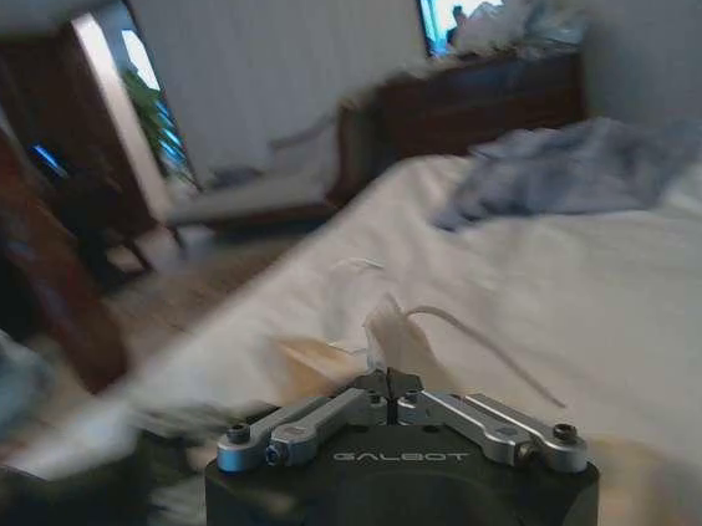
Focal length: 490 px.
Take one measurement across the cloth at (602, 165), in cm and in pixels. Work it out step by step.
Physical span ~ 49.6 cm
Opposite edges: (465, 181), (698, 155)
Apparent span = sqrt((698 - 465)**2 + (181 - 155)**2) = 234 px
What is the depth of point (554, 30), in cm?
250.6
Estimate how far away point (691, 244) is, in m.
0.66
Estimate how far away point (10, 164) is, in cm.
70.5
